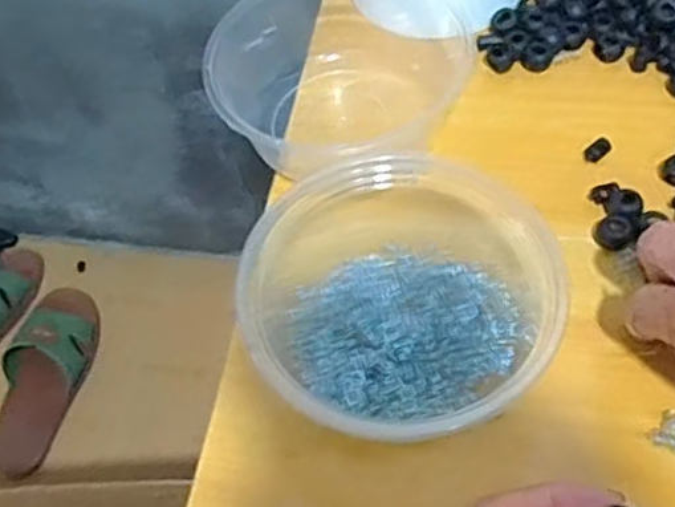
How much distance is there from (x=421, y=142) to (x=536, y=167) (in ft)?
0.217

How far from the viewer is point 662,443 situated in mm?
362

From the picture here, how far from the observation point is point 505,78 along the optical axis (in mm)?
499

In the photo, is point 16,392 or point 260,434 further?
point 16,392

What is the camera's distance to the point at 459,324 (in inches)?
14.84

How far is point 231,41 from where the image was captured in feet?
1.495

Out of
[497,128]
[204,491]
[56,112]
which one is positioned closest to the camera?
[204,491]

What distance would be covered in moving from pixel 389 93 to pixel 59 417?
61.9 cm

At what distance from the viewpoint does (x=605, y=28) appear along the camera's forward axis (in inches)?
19.82

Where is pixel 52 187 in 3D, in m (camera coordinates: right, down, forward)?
(-0.344, -0.079, 0.988)

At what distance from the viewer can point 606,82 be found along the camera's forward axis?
49.4 cm

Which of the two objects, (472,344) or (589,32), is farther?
(589,32)

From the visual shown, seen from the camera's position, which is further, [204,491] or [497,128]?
[497,128]

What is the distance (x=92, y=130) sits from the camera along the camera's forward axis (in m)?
0.895

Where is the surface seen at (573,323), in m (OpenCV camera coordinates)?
(0.115, 0.034, 0.402)

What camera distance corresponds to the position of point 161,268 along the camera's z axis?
1.056 m

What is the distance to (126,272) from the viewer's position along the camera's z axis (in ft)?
3.443

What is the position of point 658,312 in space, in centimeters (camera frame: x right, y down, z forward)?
(13.0, 2.4, 33.4)

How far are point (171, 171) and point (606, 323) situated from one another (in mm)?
648

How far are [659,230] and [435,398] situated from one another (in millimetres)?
119

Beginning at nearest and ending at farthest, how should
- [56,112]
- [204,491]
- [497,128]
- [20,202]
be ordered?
[204,491], [497,128], [56,112], [20,202]

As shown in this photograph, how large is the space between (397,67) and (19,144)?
22.98 inches

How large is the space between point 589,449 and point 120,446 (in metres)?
0.678
